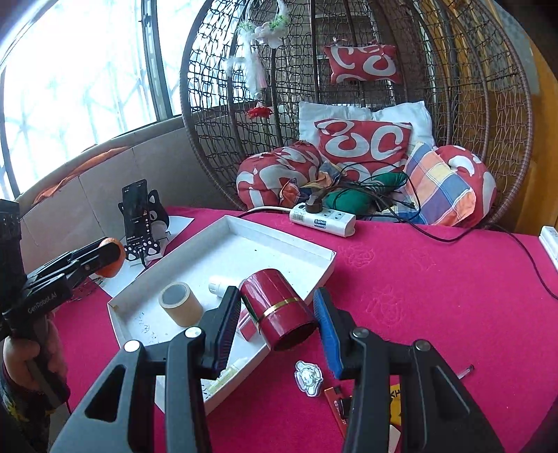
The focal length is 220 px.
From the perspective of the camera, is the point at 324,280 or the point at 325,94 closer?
the point at 324,280

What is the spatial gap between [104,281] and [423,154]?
3.041ft

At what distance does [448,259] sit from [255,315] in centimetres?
35.7

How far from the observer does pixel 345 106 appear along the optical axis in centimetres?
80.0

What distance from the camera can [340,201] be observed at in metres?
0.519

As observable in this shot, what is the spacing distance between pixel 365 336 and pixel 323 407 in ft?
0.549

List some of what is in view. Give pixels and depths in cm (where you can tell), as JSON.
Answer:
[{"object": "power strip", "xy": [322, 218], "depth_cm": 40.1}, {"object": "tangerine", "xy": [113, 268], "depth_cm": 16.7}, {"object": "gold band", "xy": [286, 302]}, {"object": "tray", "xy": [327, 268], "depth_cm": 28.6}, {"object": "pink cloth", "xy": [435, 279], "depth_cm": 26.3}]

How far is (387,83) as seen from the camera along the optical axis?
694 millimetres

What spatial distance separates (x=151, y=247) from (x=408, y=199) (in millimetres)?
643

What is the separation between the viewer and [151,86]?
60.7 centimetres

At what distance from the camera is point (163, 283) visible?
35.8 cm

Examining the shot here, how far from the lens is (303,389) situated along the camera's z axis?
0.599 feet

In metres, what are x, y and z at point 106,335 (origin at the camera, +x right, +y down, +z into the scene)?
(-0.304, 0.178, 0.263)

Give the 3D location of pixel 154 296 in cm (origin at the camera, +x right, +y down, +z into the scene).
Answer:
(-22.0, 11.0, 33.3)

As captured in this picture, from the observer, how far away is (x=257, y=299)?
4.24 inches

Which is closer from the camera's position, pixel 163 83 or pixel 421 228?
pixel 421 228

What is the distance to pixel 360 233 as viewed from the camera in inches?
15.43

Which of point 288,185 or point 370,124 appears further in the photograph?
point 370,124
